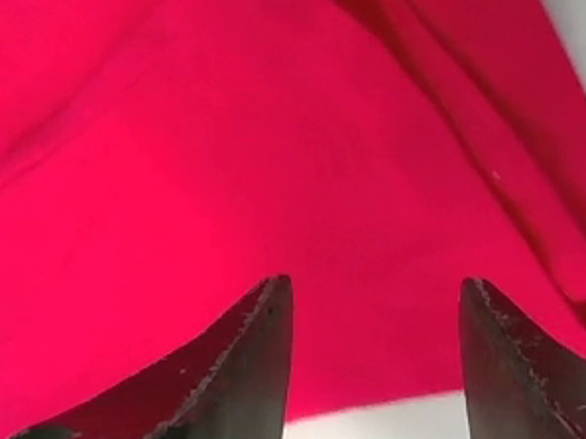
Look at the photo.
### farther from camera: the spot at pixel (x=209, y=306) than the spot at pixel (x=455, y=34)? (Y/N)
Y.

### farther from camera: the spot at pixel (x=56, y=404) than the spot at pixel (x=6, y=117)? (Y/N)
Y.

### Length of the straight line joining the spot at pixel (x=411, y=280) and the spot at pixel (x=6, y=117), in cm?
13.5cm.

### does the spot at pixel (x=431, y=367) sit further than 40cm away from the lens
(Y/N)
N.

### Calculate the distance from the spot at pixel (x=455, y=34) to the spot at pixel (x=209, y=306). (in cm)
12.1cm.

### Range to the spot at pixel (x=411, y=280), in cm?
20.5cm.

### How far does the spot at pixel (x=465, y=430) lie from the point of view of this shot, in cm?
22.6cm.

